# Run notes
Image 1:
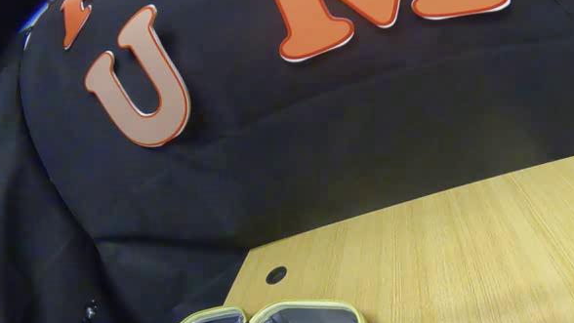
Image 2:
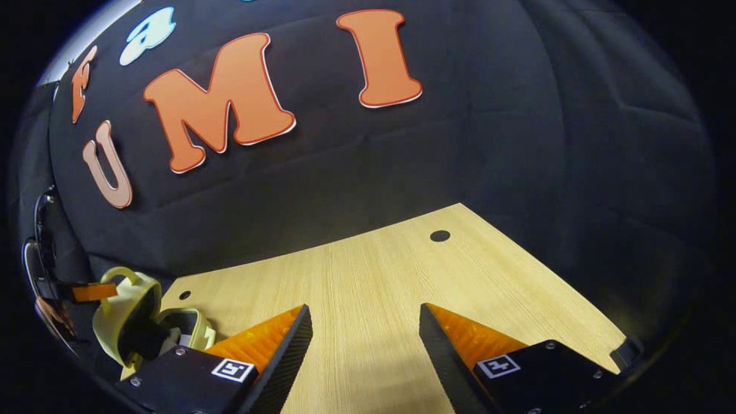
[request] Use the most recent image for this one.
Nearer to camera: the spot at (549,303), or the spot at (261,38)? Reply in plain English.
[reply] The spot at (549,303), I think.
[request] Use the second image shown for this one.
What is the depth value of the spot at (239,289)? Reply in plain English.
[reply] Its depth is about 57.2cm.
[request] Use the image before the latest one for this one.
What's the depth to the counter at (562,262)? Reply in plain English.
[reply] 26.8cm from the camera.
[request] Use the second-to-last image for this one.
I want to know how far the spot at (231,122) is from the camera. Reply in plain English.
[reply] That's 57.5cm.
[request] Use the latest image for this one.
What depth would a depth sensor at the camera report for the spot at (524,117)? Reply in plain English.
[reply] Close to 51.3cm.
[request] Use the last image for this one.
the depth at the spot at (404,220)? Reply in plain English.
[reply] Looks like 67.3cm.
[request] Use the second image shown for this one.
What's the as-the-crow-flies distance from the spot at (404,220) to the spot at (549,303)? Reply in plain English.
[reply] ~45.9cm
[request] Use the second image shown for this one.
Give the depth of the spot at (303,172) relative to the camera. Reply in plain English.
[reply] The spot at (303,172) sits about 54.3cm away.
